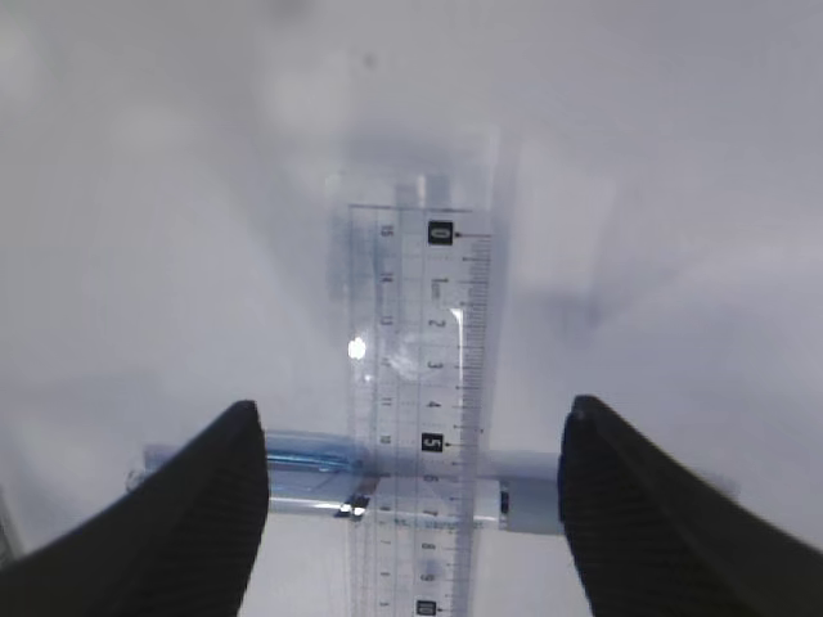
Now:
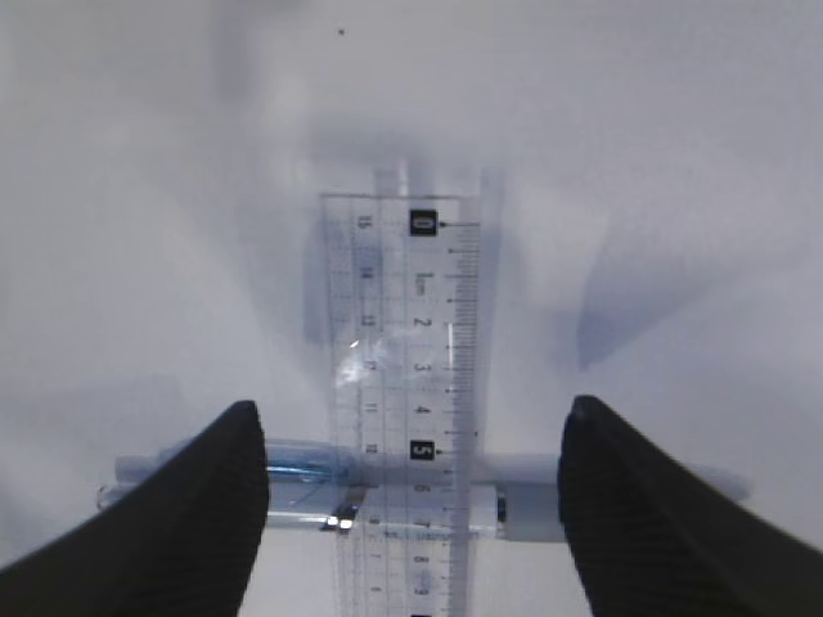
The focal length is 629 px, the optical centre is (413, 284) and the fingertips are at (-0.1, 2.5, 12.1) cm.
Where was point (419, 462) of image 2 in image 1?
[429, 453]
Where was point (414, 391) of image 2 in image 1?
[427, 387]
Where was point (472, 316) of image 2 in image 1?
[482, 319]
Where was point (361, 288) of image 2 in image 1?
[381, 291]
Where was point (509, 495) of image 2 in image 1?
[512, 489]
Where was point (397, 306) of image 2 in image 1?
[414, 308]
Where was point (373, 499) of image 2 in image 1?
[385, 488]
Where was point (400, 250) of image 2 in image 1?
[418, 257]
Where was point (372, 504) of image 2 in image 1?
[383, 493]
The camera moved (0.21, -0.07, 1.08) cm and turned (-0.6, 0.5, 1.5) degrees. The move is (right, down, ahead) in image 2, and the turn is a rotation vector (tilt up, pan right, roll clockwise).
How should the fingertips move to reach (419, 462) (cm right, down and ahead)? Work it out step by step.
Same point in image 1: (429, 453)
Lens distortion: small
With the camera's turn undone = (429, 453) rotated by (0.6, -0.5, -1.5) degrees = (428, 446)
Parallax in y = 446 - 462 = -16 px
Pixels from centre = 446 - 284 = 162 px
Depth = (focal length × move down - pixels from centre × move ahead) / parallax = (629 × (-0.07) - 162 × 1.08) / (-16) = (-44.03 - 174.96) / (-16) = -218.99 / (-16) = 13.7 cm
Right of the camera = (x - centre x) × depth / focal length = (419 - 413) × 13.7 / 629 = 0.1 cm
Down from the camera = (y - centre y) × depth / focal length = (462 - 284) × 13.7 / 629 = 3.9 cm
Offset = (right, down, depth) - fingertips = (0.1, 3.9, 13.7) - (-0.1, 2.5, 12.1) = (0.2, 1.4, 1.6) cm
If I closed now, would that point be between the fingertips? no
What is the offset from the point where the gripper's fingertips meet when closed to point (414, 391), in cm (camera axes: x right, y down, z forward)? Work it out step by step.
Same point in image 1: (427, 387)
Lens distortion: small
With the camera's turn undone = (427, 387) rotated by (0.6, -0.5, -1.5) degrees = (424, 380)
Parallax in y = 380 - 391 = -11 px
Pixels from centre = 380 - 284 = 96 px
Depth = (focal length × move down - pixels from centre × move ahead) / parallax = (629 × (-0.07) - 96 × 1.08) / (-11) = (-44.03 - 103.68) / (-11) = -147.71 / (-11) = 13.4 cm
Right of the camera = (x - centre x) × depth / focal length = (414 - 413) × 13.4 / 629 = 0.0 cm
Down from the camera = (y - centre y) × depth / focal length = (391 - 284) × 13.4 / 629 = 2.3 cm
Offset = (right, down, depth) - fingertips = (0.0, 2.3, 13.4) - (-0.1, 2.5, 12.1) = (0.1, -0.2, 1.3) cm
If I closed now, would that point be between the fingertips? maybe
